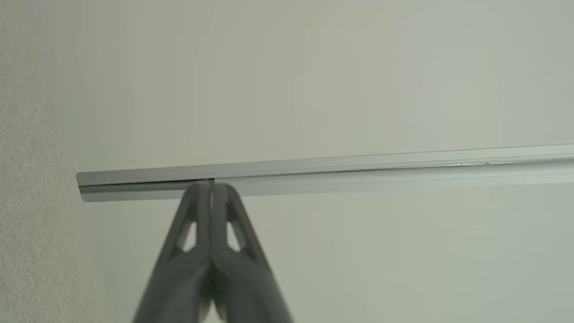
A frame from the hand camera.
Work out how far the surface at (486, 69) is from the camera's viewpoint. 73.5cm.
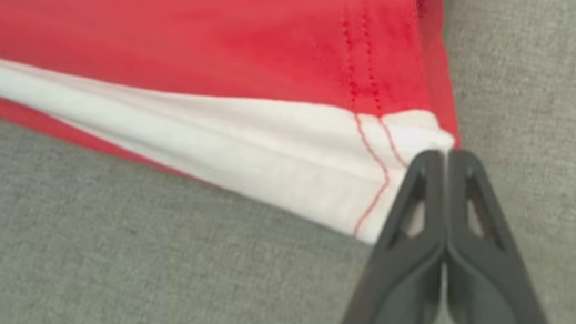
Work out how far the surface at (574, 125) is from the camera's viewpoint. 14.7cm.
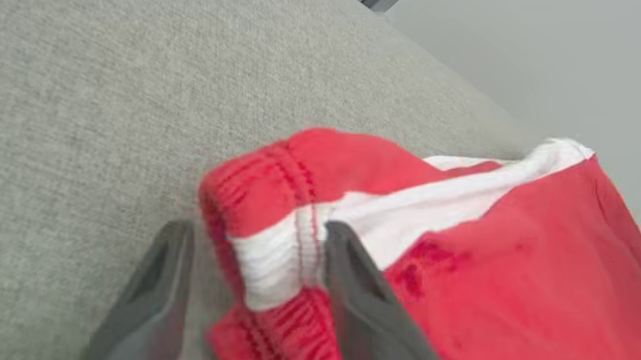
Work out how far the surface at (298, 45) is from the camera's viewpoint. 22.1cm.
